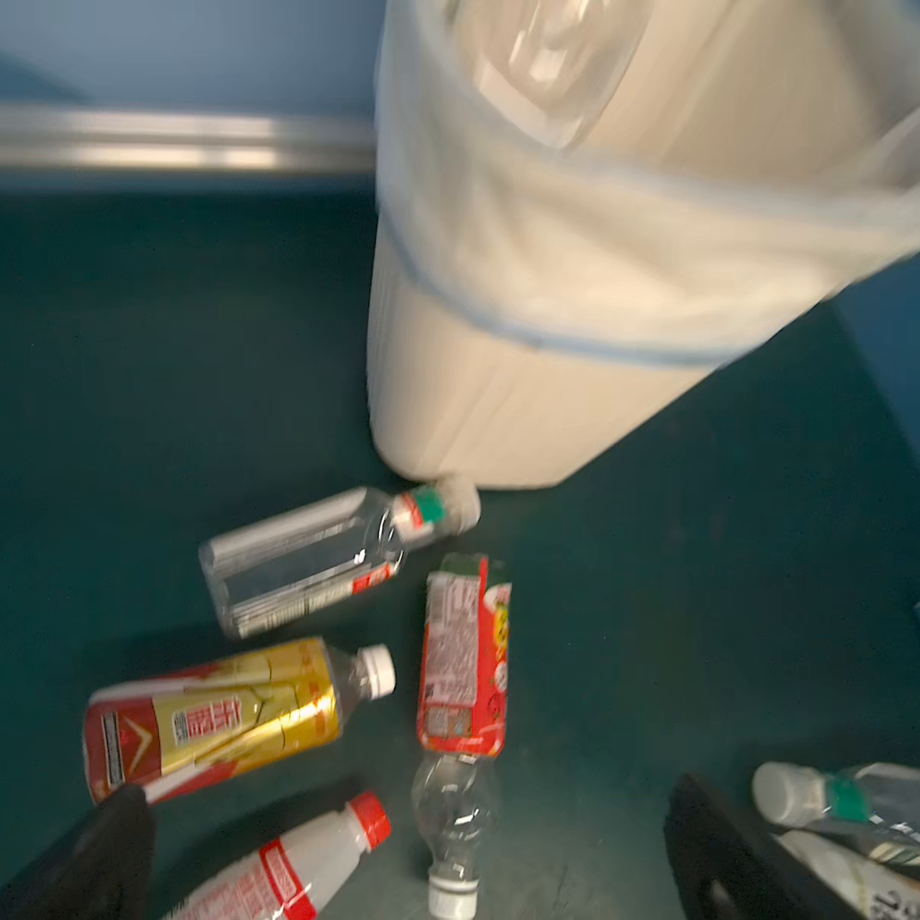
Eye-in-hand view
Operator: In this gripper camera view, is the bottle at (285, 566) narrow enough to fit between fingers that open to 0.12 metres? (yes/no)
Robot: Yes
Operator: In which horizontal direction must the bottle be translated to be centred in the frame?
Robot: Right
